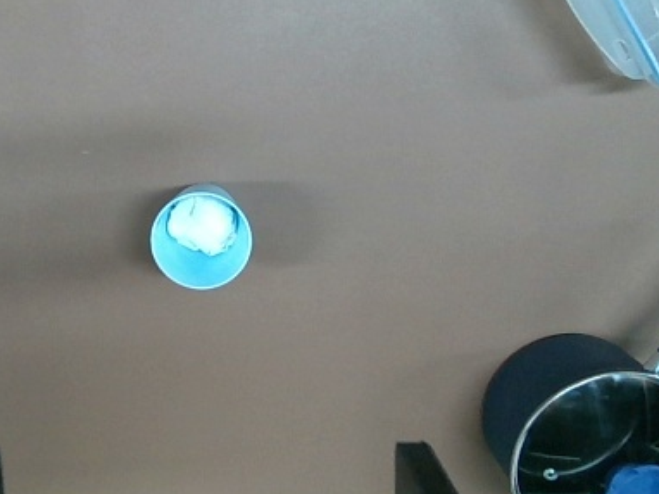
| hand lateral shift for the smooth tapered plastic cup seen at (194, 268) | left 2.8 cm |
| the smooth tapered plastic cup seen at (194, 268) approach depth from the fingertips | 38.8 cm |
